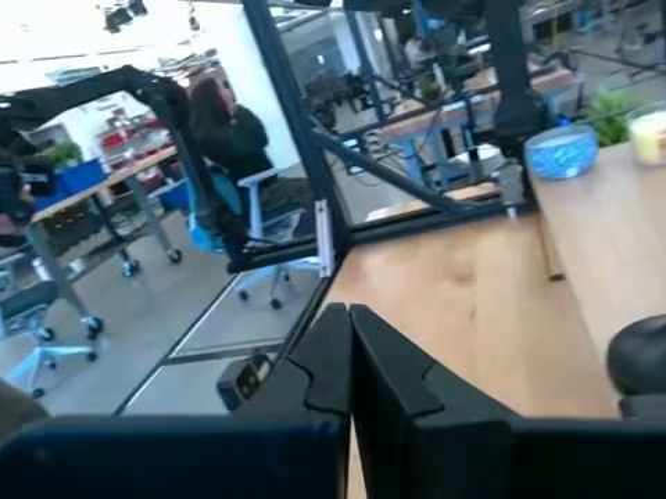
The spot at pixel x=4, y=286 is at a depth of 2.90 meters.
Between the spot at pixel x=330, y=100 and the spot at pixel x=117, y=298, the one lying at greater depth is the spot at pixel x=117, y=298.
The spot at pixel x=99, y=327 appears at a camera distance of 3.38 meters.
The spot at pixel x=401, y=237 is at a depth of 0.85 meters.
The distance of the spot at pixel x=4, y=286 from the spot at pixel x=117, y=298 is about 1.17 meters.
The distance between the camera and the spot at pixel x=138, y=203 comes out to 4.39 meters.
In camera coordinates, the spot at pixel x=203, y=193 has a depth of 0.89 meters.
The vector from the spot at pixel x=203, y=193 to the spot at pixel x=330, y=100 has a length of 1.51 meters.
